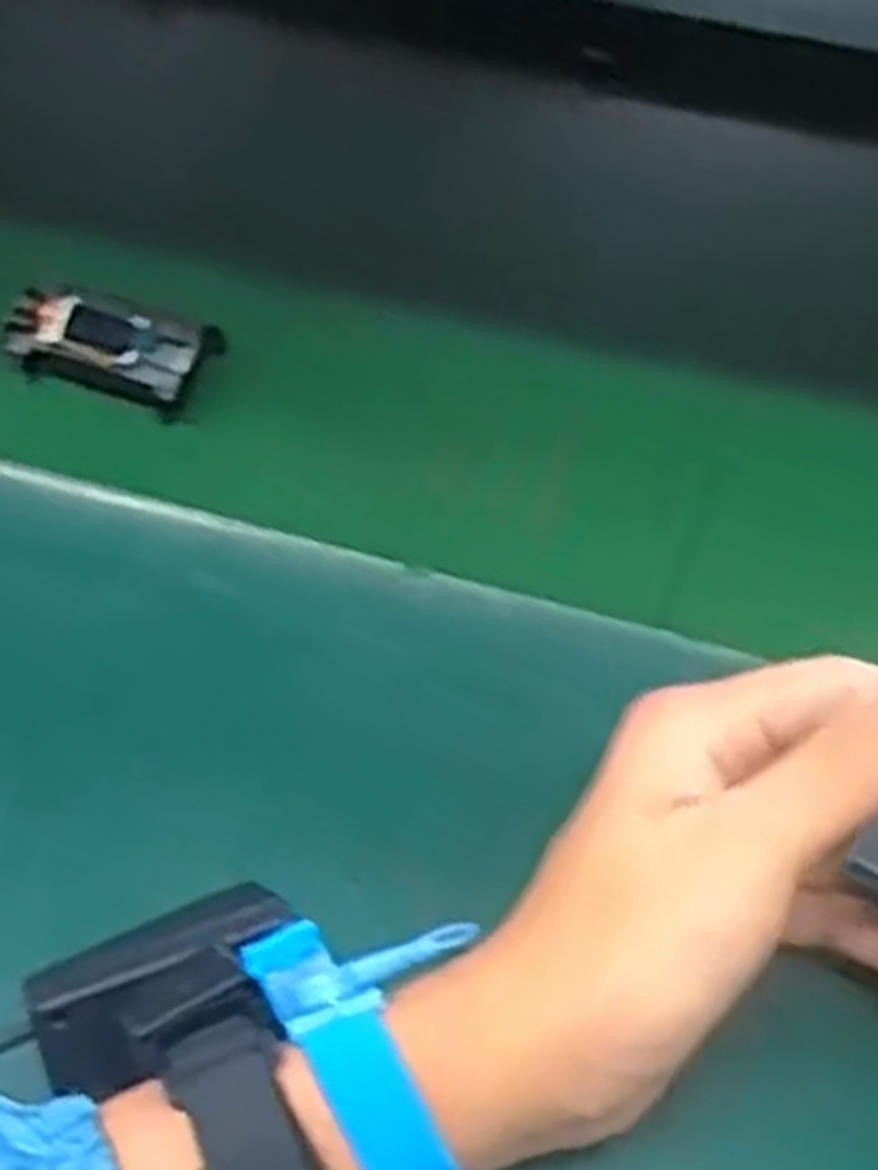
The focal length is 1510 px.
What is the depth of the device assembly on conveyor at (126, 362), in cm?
54.6
